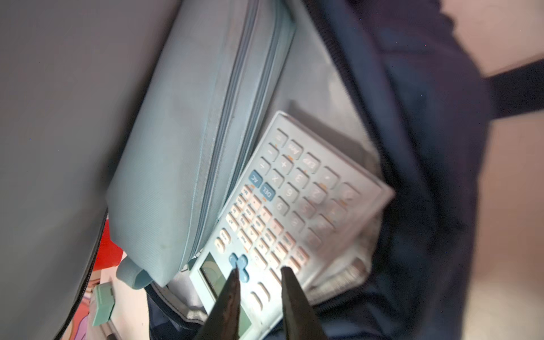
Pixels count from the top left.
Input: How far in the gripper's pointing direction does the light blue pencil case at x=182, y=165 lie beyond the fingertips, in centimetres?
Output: Around 5.6 cm forward.
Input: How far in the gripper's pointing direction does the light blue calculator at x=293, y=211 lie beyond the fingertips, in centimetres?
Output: Around 3.8 cm forward.
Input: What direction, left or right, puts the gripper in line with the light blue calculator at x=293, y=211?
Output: right
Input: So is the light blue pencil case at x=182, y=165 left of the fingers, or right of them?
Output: Left.
